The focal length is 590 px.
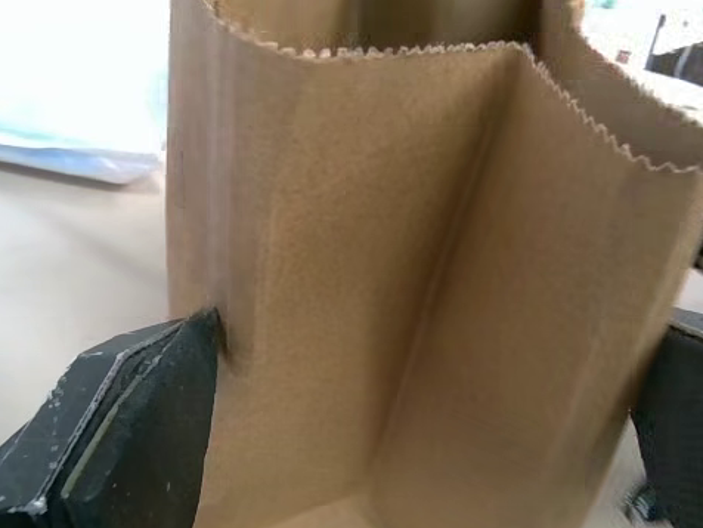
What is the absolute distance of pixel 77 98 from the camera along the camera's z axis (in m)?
0.314

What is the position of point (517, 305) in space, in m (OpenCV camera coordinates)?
(0.025, 0.006, 0.089)

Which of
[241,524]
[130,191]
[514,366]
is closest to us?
[514,366]

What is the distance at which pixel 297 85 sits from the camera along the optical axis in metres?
0.071

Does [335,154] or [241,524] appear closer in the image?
[335,154]

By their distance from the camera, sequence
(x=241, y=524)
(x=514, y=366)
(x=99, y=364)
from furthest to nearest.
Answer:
(x=241, y=524)
(x=514, y=366)
(x=99, y=364)

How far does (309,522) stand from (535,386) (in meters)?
0.069

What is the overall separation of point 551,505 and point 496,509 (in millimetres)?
11

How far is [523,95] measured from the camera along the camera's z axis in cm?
8.4

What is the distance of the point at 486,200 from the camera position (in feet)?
0.304

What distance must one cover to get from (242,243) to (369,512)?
7.8cm

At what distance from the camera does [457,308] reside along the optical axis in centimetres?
10.1

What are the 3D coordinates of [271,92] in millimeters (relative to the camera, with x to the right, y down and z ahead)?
(-10, -21, 72)

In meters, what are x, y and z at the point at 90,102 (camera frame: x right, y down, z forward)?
(-0.139, -0.086, 0.314)

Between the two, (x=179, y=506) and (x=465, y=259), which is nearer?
(x=179, y=506)

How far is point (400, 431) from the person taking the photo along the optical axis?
0.119 m

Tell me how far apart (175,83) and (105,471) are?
0.210 ft

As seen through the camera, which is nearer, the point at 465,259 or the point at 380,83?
the point at 380,83

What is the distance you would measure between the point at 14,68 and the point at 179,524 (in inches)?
12.67

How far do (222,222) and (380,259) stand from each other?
0.026 metres

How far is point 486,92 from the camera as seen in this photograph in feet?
0.276

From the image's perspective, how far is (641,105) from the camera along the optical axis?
0.077m

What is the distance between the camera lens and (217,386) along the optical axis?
0.100 metres
